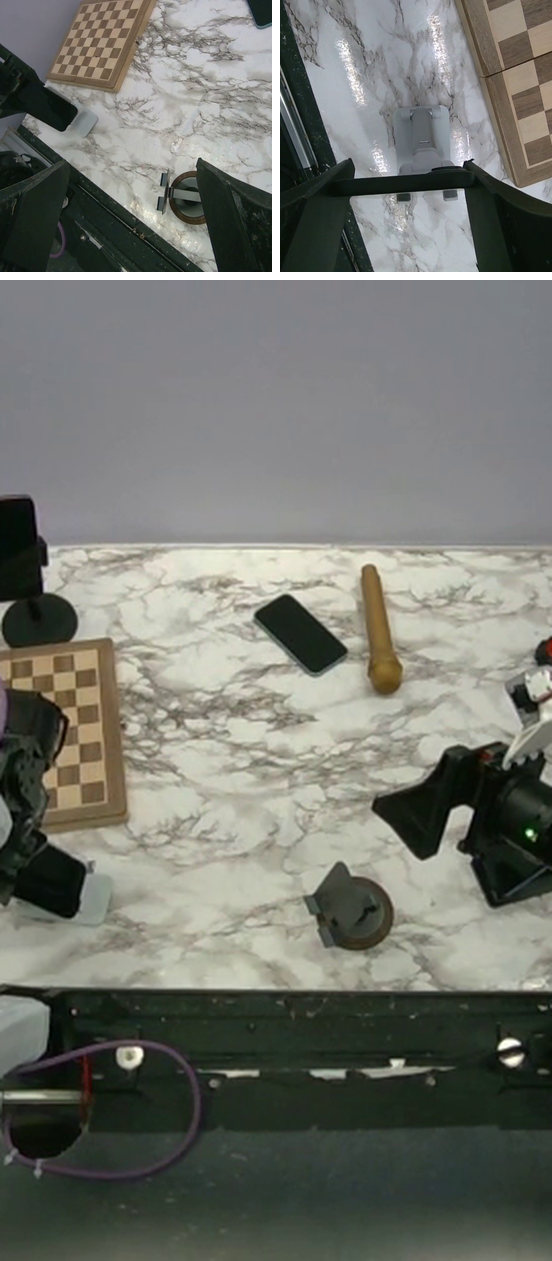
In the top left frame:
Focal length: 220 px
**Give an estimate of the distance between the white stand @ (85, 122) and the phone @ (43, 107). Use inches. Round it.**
As the crow flies, the white stand @ (85, 122) to the phone @ (43, 107) is 5 inches.

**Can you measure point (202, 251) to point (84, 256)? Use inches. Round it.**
The distance of point (202, 251) from point (84, 256) is about 10 inches.

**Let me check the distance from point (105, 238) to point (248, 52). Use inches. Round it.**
The direct distance between point (105, 238) and point (248, 52) works out to 19 inches.

